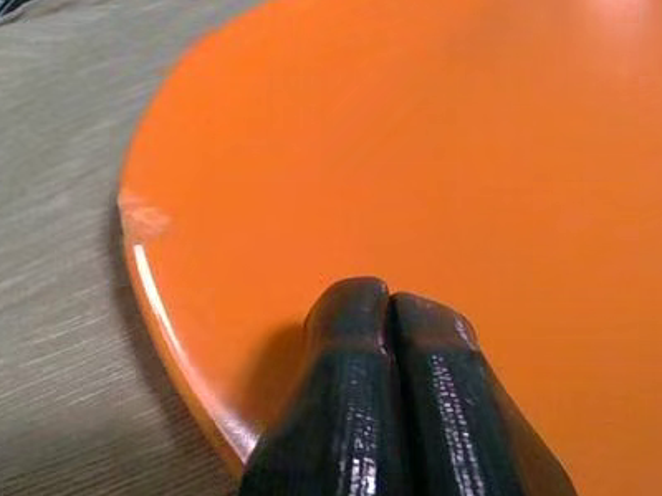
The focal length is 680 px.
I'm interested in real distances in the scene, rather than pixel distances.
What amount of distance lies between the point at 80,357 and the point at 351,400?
9.0 centimetres

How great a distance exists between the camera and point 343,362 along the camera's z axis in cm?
7.1

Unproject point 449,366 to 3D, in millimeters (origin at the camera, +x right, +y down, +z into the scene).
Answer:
(13, 13, 72)

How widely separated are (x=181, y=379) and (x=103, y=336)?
0.097 ft

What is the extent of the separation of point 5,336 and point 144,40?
0.16 metres

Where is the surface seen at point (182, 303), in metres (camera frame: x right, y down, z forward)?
(-0.029, 0.011, 0.131)

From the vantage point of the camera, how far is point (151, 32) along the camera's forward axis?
0.28m

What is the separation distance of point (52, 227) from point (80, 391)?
2.83 inches

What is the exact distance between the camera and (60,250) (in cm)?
17.5

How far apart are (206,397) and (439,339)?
2.05 inches

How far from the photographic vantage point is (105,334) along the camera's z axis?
14.0 centimetres

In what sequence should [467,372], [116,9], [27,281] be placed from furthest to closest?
1. [116,9]
2. [27,281]
3. [467,372]

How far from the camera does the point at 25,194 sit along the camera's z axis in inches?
8.13

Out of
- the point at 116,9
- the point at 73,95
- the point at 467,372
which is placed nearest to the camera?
the point at 467,372

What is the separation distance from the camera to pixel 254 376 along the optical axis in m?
0.12

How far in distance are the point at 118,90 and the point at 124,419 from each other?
0.16 metres

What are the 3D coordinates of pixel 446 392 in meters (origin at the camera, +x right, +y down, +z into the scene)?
(0.012, 0.015, 0.068)

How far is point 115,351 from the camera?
0.443ft

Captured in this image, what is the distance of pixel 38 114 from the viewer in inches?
9.84

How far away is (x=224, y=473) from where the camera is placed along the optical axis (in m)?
0.11

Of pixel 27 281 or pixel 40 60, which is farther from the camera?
pixel 40 60

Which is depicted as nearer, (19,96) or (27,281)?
(27,281)
